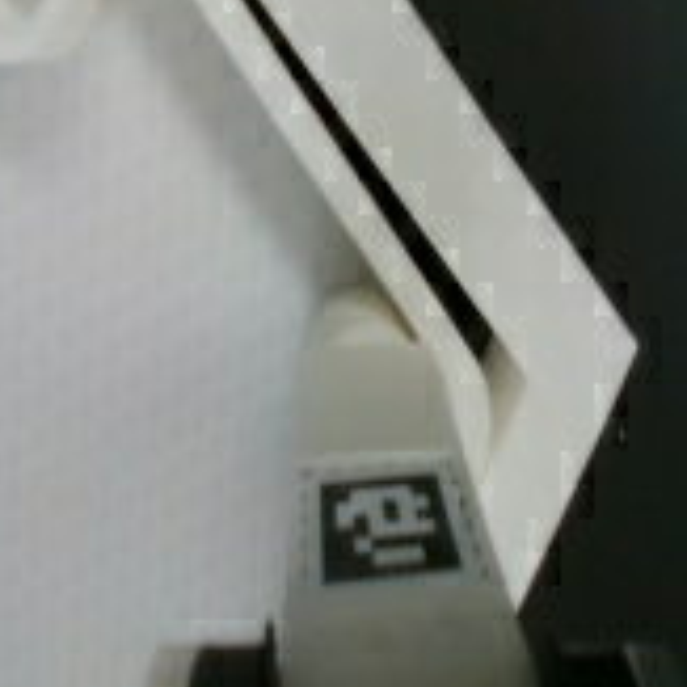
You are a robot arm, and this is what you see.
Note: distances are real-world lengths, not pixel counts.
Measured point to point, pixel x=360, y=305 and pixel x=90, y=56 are 8 cm apart.
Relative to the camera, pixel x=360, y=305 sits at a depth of 17 cm.
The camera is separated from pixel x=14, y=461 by 18 cm.
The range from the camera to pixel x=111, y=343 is 18 cm.
